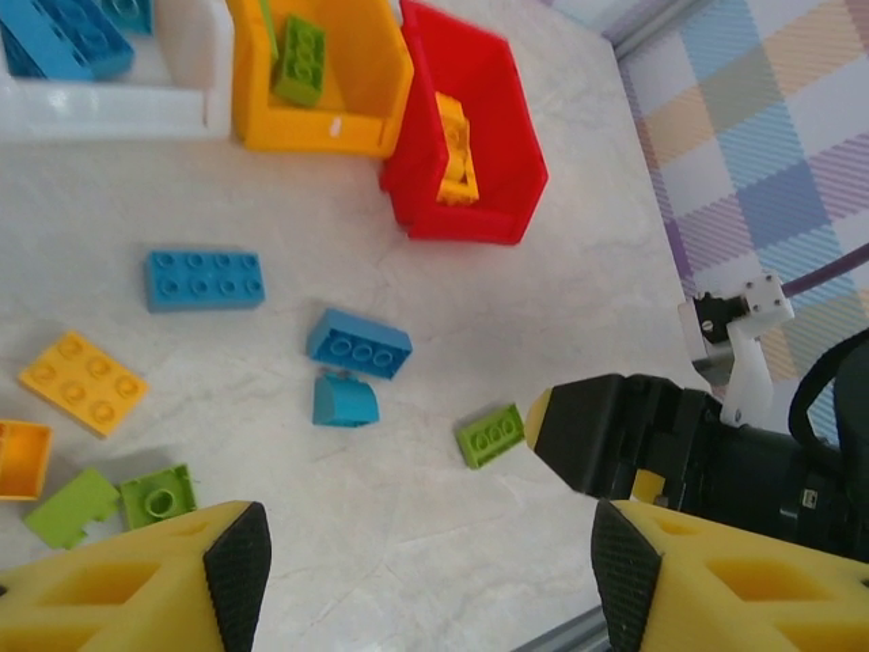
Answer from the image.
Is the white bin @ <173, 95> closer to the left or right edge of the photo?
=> Left
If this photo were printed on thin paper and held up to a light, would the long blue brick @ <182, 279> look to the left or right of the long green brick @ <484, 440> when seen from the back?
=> Right
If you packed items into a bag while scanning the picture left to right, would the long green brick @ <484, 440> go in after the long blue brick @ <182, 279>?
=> Yes
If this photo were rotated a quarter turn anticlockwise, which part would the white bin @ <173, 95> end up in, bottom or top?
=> Bottom
